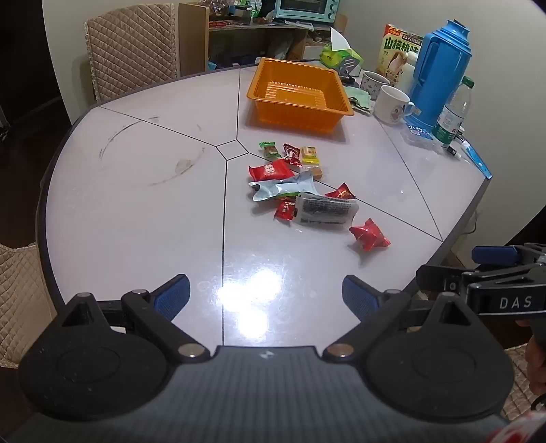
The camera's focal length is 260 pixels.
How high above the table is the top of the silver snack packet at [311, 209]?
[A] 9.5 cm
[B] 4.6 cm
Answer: [B]
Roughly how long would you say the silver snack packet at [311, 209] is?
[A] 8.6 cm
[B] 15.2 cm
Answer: [A]
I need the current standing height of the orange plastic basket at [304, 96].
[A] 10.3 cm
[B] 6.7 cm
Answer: [B]
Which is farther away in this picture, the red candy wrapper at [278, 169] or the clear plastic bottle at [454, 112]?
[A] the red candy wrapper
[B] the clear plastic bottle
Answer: [B]
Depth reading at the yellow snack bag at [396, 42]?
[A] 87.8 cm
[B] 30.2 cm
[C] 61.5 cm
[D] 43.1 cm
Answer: [C]
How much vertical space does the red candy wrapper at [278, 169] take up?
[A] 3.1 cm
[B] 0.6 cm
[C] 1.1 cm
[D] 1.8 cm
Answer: [A]
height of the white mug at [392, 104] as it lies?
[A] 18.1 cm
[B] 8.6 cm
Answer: [B]
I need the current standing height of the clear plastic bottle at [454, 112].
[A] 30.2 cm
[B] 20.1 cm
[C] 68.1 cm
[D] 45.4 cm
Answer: [B]
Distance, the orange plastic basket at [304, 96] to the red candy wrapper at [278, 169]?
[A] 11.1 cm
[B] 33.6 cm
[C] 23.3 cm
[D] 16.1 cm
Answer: [B]
